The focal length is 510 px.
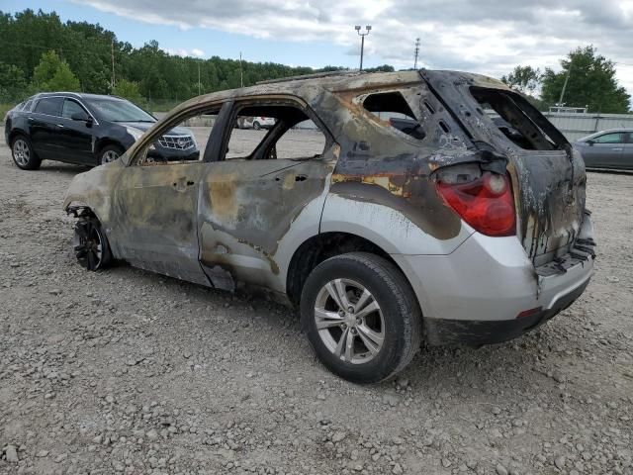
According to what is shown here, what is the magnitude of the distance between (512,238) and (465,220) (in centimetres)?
26

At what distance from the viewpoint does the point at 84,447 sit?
2361mm

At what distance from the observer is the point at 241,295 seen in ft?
13.8

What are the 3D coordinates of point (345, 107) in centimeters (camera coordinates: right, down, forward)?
(17, -74, 290)

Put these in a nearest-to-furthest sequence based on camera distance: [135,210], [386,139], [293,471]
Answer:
1. [293,471]
2. [386,139]
3. [135,210]

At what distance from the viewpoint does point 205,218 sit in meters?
3.51

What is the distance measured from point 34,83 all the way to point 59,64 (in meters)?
4.32

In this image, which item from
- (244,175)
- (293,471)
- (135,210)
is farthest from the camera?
(135,210)

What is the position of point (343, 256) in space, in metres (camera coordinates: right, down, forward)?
(0.15, 0.11, 2.79)

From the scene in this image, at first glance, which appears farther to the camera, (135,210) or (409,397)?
(135,210)

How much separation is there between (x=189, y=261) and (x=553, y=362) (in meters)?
2.55

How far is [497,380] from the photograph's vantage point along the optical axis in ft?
9.91

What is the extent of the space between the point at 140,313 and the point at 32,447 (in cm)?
157

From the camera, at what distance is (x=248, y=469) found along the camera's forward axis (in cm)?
227

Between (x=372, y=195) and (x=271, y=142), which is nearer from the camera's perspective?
(x=372, y=195)

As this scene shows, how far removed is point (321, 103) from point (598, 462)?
231 centimetres

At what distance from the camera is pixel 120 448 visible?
2.37m

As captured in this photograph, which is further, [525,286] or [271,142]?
[271,142]

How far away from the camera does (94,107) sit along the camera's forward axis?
10000 millimetres

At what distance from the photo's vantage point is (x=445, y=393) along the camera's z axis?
288 centimetres

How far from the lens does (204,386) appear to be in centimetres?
290

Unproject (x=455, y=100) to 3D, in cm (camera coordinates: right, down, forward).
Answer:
(73, -72, 266)

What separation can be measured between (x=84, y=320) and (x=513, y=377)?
9.73 ft
